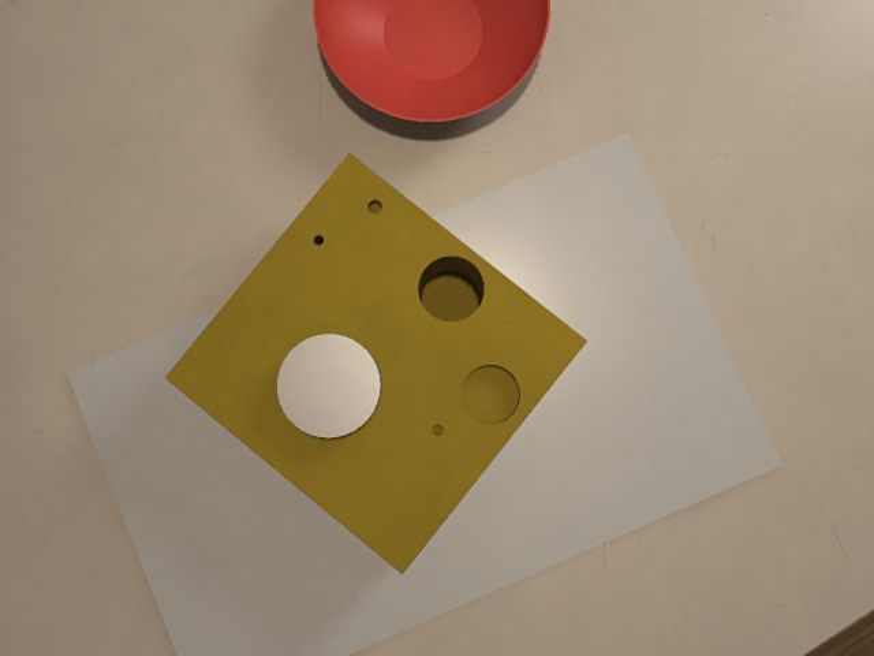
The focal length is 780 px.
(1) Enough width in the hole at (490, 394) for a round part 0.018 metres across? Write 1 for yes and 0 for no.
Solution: 1
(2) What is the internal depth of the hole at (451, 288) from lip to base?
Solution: Approx. 0.053 metres.
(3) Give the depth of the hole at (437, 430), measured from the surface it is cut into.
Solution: Approx. 0.004 metres.
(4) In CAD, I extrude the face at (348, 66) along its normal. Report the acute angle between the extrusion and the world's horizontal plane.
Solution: Approx. 46 degrees.
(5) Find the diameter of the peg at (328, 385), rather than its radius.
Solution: Approx. 0.053 metres.
